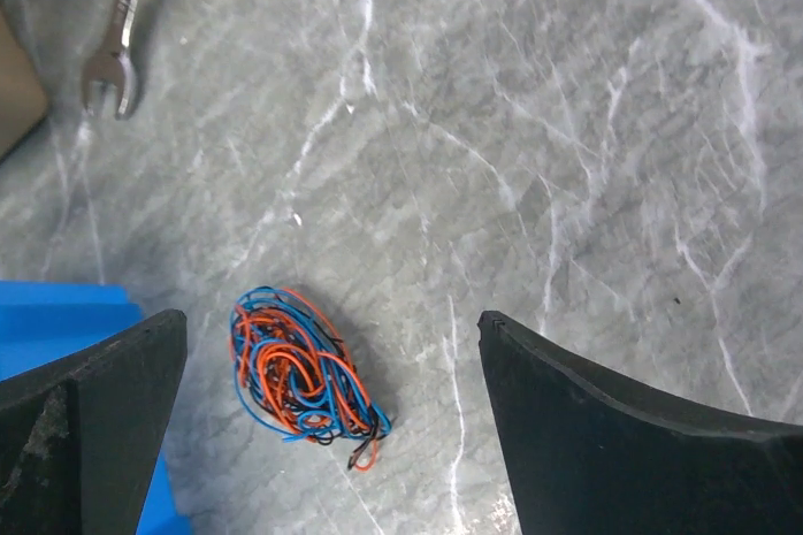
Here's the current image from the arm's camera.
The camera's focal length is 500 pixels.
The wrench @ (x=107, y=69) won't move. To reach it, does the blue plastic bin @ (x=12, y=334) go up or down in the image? up
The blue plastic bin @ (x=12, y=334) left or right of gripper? left
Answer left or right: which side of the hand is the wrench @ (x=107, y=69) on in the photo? left
